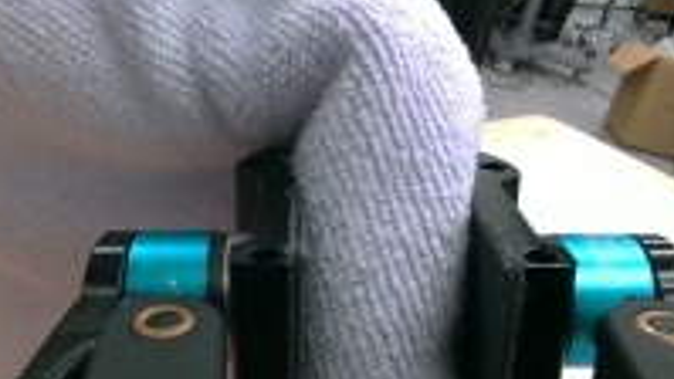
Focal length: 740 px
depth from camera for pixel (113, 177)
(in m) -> 0.105 meters from the camera.
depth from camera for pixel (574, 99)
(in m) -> 3.449 meters from the camera.
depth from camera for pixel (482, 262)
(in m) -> 0.085 meters from the camera.
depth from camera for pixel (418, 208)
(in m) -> 0.086 meters from the camera.
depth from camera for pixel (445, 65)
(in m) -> 0.091 meters from the camera.
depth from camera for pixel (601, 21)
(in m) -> 4.521 meters from the camera.
